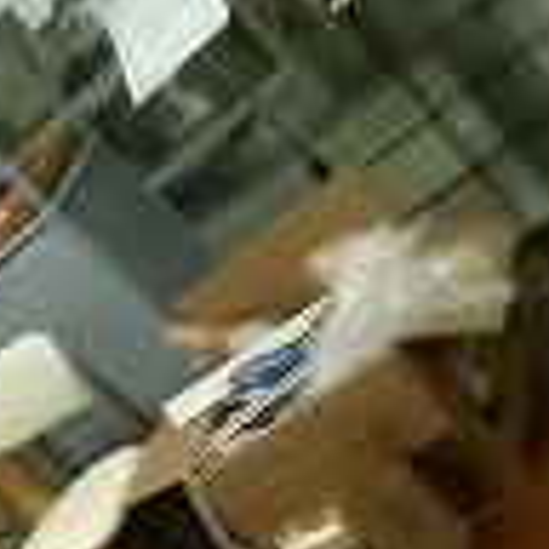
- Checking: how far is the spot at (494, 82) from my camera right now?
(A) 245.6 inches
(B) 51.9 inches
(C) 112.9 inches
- C
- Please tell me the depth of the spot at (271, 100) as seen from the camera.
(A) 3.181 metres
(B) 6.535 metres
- A
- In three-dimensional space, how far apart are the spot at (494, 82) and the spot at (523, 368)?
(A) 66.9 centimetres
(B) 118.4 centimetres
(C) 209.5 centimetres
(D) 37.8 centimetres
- A
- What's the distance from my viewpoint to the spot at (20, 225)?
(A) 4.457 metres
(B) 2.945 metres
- B
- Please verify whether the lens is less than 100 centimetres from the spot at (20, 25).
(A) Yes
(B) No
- B
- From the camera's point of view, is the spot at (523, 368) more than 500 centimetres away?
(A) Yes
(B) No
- B
